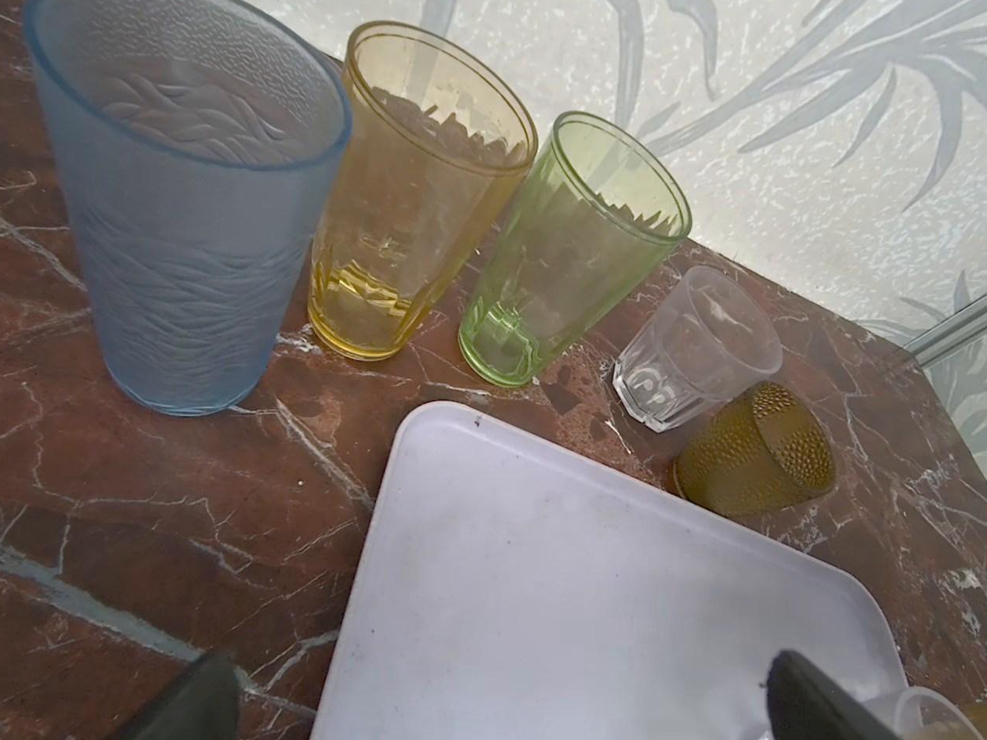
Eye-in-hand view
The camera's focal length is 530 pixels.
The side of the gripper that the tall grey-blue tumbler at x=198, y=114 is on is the left.
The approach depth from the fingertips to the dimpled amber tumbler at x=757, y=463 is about 19.8 cm.
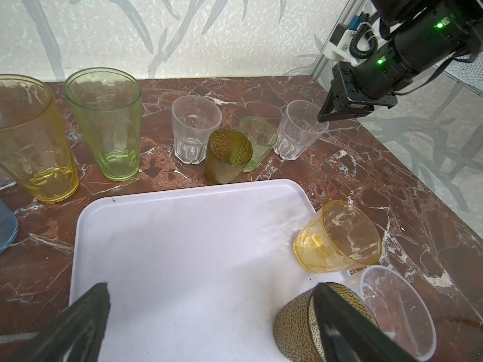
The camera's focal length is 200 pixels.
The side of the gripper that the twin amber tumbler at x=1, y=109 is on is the left.
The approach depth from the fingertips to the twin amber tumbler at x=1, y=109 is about 17.5 cm.
